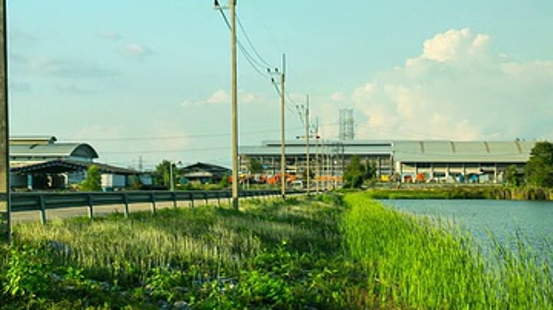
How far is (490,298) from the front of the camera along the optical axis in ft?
36.7

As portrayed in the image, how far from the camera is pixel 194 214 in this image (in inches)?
1008

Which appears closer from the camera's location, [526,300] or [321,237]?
[526,300]

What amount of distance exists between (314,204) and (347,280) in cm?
3486

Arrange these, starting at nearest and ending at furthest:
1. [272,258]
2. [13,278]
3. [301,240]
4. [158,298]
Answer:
1. [13,278]
2. [158,298]
3. [272,258]
4. [301,240]

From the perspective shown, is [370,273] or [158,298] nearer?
[158,298]

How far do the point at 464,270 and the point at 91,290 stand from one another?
603 cm

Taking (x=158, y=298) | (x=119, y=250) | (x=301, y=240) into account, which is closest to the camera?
(x=158, y=298)

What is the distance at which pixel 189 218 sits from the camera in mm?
22904

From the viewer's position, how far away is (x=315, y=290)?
1327cm

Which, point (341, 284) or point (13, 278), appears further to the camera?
point (341, 284)

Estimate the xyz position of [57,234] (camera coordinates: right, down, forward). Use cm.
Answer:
(-410, 149, 1490)

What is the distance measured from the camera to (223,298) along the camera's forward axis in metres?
10.5

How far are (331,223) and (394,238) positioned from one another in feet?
38.4

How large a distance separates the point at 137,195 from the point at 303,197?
130 ft

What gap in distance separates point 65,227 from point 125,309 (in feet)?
25.5

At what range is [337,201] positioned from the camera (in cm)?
6497

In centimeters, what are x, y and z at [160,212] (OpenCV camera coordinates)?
(-371, 185, 2561)

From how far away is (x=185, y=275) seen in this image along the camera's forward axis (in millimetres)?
12558

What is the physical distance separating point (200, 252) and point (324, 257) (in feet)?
16.0

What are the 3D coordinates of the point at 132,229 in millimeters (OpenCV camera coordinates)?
(-3093, 1606, 17204)

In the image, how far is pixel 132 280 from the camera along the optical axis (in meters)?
11.9

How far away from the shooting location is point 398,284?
565 inches
